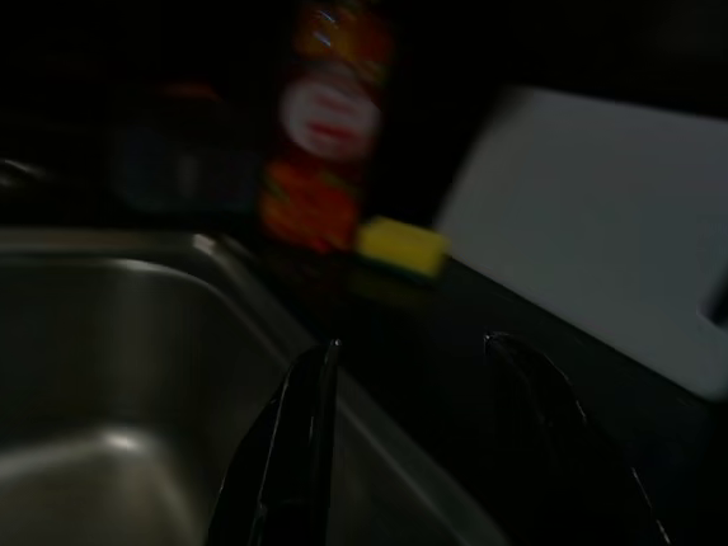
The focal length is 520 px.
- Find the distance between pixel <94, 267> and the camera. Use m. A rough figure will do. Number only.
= 0.41
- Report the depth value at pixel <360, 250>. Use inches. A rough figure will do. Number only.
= 18
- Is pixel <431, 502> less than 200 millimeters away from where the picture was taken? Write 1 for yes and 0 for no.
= 0
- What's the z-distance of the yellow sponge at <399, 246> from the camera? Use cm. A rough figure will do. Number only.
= 46
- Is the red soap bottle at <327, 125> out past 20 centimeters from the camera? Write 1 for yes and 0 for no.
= 1
